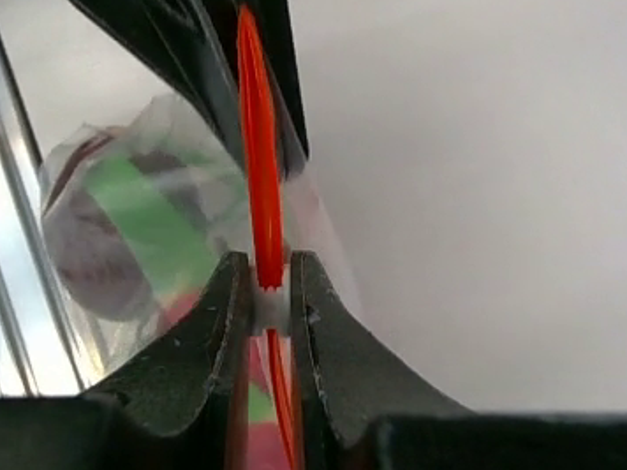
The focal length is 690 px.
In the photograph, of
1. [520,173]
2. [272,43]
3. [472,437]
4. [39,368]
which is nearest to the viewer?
[472,437]

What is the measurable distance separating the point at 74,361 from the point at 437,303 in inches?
8.54

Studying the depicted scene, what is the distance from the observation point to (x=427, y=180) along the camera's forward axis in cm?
43.5

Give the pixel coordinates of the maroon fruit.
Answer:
(92,243)

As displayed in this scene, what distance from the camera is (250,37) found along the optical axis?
0.138 metres

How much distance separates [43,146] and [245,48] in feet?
1.085

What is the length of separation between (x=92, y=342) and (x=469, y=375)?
0.222 m

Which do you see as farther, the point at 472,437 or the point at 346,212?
the point at 346,212

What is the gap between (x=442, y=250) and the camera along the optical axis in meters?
0.427

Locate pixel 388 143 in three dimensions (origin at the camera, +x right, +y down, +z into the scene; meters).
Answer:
(0.047, -0.059, 0.438)

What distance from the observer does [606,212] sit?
17.14 inches

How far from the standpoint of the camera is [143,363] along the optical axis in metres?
0.088

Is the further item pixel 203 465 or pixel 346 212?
pixel 346 212

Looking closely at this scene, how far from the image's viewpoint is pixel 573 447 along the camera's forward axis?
3.4 centimetres

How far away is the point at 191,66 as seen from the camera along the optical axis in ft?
0.524

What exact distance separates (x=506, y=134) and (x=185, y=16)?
0.329m

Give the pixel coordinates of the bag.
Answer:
[150, 220]

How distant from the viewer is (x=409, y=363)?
415 millimetres

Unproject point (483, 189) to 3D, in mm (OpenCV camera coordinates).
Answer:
(106, -29, 435)
